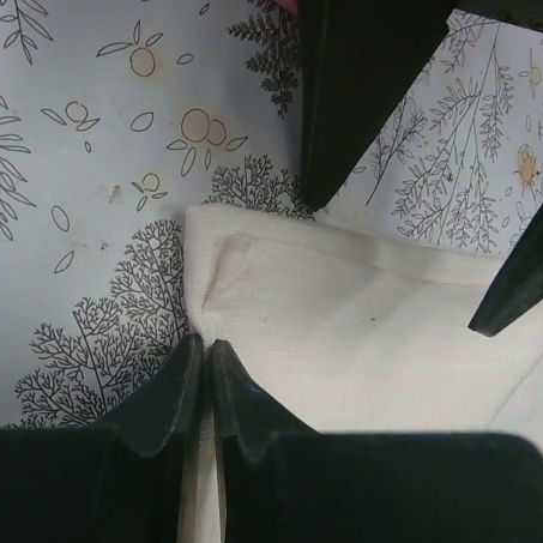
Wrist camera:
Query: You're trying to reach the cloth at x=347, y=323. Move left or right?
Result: right
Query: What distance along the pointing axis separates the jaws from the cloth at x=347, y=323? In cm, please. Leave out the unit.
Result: 2.4
